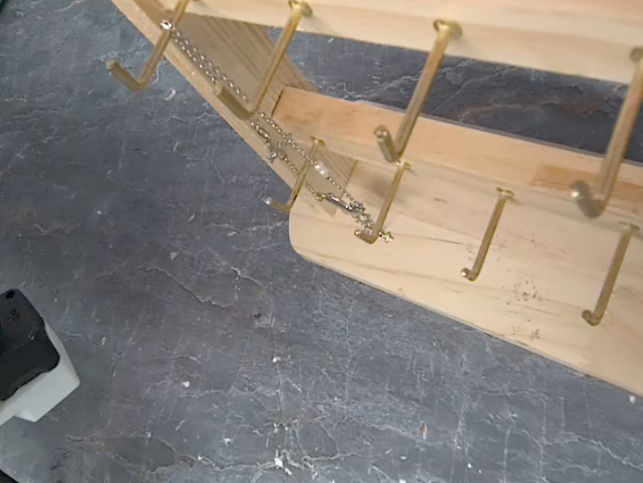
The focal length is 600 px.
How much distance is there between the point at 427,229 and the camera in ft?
0.987

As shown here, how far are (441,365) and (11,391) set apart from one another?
19.4cm

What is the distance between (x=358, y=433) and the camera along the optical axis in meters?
0.294

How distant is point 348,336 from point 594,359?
0.379 feet

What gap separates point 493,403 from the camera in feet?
0.899

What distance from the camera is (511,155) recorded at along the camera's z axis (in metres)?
0.212

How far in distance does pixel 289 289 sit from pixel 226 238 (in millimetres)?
56

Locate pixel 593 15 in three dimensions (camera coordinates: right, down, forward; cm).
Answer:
(5.2, -4.1, 11.8)

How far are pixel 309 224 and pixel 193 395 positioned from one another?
11.2cm

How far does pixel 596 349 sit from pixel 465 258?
0.219 ft

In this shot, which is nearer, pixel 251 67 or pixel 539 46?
pixel 539 46

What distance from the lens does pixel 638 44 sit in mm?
118

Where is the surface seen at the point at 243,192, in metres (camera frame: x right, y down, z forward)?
(-0.049, -0.028, 0.368)

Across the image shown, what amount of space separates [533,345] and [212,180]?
8.39 inches

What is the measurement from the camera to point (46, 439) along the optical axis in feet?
1.214

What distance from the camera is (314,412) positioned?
306 millimetres

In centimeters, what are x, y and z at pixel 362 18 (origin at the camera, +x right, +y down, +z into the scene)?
(1.0, -5.2, 15.1)

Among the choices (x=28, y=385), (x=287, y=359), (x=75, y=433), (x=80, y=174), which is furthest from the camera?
(x=80, y=174)

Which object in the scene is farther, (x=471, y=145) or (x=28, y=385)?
(x=28, y=385)

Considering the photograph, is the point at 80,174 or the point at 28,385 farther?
the point at 80,174

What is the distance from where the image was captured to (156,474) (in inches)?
13.05

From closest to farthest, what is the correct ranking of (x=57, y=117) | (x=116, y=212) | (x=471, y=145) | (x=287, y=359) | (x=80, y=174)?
(x=471, y=145), (x=287, y=359), (x=116, y=212), (x=80, y=174), (x=57, y=117)

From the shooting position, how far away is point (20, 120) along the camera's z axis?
1.579 ft
